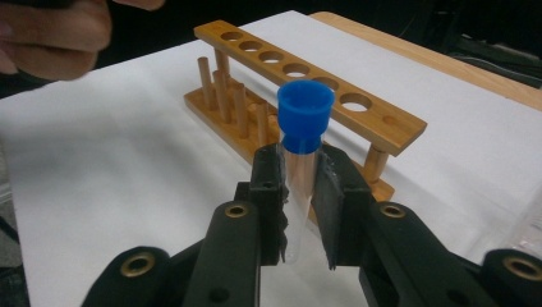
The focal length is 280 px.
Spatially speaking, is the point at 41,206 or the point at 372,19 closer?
the point at 41,206

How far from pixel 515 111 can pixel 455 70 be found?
134 millimetres

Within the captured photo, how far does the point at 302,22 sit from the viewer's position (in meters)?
0.517

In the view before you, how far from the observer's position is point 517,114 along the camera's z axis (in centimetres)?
32.1

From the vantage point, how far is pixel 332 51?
0.435 metres

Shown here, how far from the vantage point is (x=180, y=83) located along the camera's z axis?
375 millimetres

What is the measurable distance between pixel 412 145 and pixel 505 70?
1.785m

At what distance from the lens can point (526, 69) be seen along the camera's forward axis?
155.7cm

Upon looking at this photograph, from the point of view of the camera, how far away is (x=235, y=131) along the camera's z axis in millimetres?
281

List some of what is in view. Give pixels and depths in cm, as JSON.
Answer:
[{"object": "blue cap", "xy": [304, 113], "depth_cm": 6.3}]

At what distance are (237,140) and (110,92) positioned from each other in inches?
8.22

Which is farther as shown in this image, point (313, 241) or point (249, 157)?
point (249, 157)

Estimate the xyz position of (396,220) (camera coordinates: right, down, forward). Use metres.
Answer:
(0.030, 0.016, 0.066)

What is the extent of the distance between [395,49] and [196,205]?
1.432ft

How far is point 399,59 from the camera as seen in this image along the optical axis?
0.415m

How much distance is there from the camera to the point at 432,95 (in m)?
0.350

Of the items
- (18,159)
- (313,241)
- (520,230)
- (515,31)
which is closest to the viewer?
(520,230)

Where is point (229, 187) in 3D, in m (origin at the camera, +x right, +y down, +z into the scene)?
(-0.037, 0.031, 0.251)
